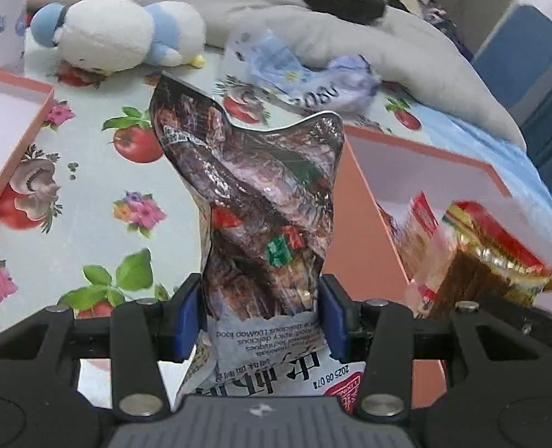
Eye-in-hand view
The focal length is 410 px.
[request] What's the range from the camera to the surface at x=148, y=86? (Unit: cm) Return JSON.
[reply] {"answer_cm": 55.9}
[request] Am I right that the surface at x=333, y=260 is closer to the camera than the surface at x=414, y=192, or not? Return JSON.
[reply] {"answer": true}
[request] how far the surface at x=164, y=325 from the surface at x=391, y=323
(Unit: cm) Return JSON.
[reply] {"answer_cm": 5.8}
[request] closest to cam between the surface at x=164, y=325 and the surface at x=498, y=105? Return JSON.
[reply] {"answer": "surface at x=164, y=325"}
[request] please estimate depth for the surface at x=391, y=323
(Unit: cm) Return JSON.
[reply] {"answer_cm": 9.8}
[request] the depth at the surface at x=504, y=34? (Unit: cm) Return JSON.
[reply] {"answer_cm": 163.6}
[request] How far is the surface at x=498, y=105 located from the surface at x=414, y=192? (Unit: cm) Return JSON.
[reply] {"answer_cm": 66.1}
